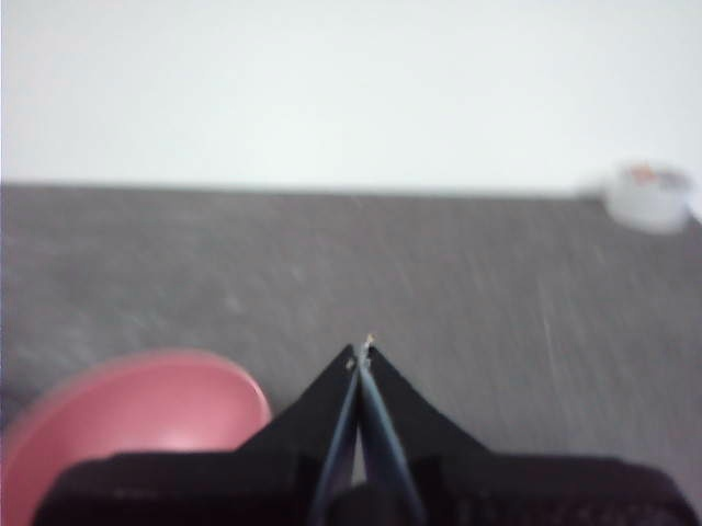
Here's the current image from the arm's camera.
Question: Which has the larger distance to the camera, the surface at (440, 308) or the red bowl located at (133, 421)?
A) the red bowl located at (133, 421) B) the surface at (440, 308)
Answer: B) the surface at (440, 308)

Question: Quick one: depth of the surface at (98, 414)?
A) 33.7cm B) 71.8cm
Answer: A) 33.7cm

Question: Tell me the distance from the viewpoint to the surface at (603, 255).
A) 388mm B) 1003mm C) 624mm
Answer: C) 624mm

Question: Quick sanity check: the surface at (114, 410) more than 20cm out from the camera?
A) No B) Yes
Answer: B) Yes

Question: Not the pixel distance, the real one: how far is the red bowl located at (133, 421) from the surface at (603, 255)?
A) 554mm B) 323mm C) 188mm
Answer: A) 554mm

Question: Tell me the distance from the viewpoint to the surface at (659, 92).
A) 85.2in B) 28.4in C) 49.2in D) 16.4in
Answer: B) 28.4in

